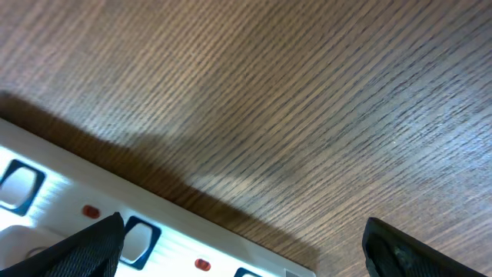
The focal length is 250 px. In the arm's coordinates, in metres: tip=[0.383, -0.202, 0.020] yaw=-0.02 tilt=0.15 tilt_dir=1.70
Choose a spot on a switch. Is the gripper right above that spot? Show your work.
Switch: pixel (18, 184)
Where the gripper would land: (245, 192)
Error right in the image ≈ -0.096 m
Error up in the image ≈ 0.011 m
Image right, in the arm's axes = (cos(yaw), sin(yaw)) = (cos(-0.02), sin(-0.02)) = (1.000, -0.020)
Image up, in the arm's axes = (-sin(yaw), cos(yaw)) = (0.020, 1.000)
Move = error right * image right + error up * image up = -0.096 * (1.000, -0.020) + 0.011 * (0.020, 1.000) = (-0.096, 0.013) m
Target = tip + move = (0.383, -0.202) + (-0.096, 0.013) = (0.287, -0.189) m
Length of the move = sqrt((-0.096)^2 + 0.013^2) = 0.097 m
Lined up (within 0.02 m)? 0.097 >= 0.02, so no
